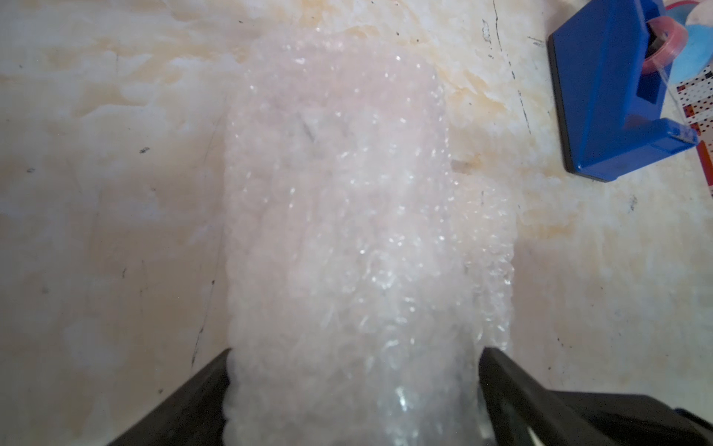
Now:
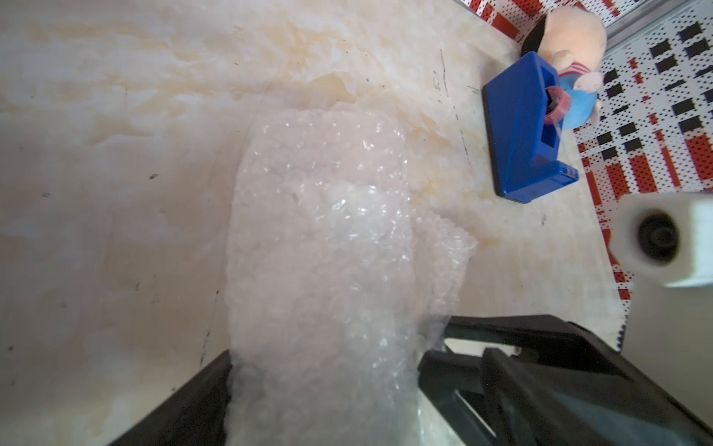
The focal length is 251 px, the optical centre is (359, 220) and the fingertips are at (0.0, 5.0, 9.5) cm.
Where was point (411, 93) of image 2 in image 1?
[453, 47]
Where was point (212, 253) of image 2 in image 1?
[208, 236]
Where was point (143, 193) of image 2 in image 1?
[133, 169]
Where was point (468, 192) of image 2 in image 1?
[528, 167]
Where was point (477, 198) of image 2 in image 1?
[540, 175]
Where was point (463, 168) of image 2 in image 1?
[522, 138]
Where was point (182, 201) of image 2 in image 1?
[176, 178]
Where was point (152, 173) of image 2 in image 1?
[144, 146]
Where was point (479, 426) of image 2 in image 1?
out of view
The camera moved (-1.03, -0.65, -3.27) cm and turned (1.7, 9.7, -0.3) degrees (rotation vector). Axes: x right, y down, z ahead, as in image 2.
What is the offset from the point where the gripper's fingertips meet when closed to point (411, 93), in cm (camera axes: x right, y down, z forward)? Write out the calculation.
Same point in image 1: (453, 47)
Lens distortion: small
Corrected for the turn = (453, 47) rotated by (-1.7, -9.7, 0.3) degrees = (407, 66)
Disparity in y = 66 - 93 = -27 px
Pixels from centre = 66 - 220 = -154 px
Depth = (focal length * move down - pixels from centre * move ahead) / disparity = (251 * (-0.65) - (-154) * (-3.27)) / (-27) = (-163.15 - 503.58) / (-27) = -666.73 / (-27) = 24.7 cm
Right of the camera: about 5.1 cm
Down from the camera: about -11.8 cm
From the fingertips = (right, down, depth) - fingertips = (5.1, -11.8, 24.7) - (0.0, 5.0, 9.5) = (5.1, -16.8, 15.2) cm
Between the fingers? no
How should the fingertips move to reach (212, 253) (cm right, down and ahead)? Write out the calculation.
Same point in image 1: (208, 236)
Lens distortion: small
Corrected for the turn = (208, 236) rotated by (-1.7, -9.7, 0.3) degrees = (142, 245)
Disparity in x = 142 - 212 = -70 px
Pixels from centre = 142 - 359 = -217 px
Depth = (focal length * move right - pixels from centre * move ahead) / disparity = (251 * (-1.03) - (-217) * (-3.27)) / (-70) = (-258.53 - 709.59) / (-70) = -968.12 / (-70) = 13.8 cm
Right of the camera = (x - centre x) * depth / focal length = (212 - 359) * 13.8 / 251 = -8.1 cm
Down from the camera = (y - centre y) * depth / focal length = (253 - 220) * 13.8 / 251 = 1.8 cm
From the fingertips = (right, down, depth) - fingertips = (-8.1, 1.8, 13.8) - (0.0, 5.0, 9.5) = (-8.1, -3.2, 4.3) cm
Between the fingers? no
